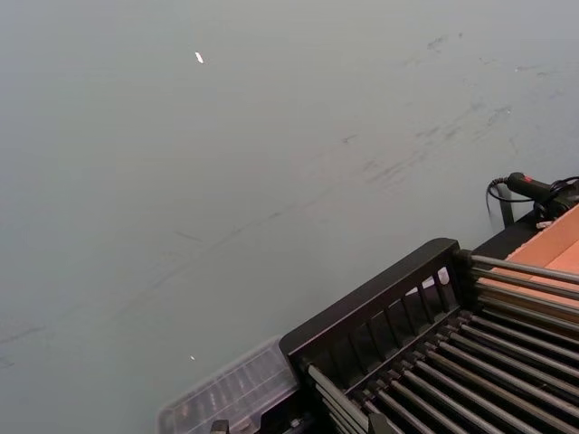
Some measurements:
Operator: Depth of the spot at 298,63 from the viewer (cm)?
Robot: roughly 41.8 centimeters
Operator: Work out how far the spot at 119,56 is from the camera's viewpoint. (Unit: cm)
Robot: roughly 35.8 centimeters
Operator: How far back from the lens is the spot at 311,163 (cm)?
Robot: roughly 47.3 centimeters
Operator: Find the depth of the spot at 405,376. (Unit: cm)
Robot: roughly 36.0 centimeters
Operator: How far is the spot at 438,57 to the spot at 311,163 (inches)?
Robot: roughly 9.2 inches
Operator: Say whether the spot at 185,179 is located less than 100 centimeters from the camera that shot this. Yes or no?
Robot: yes
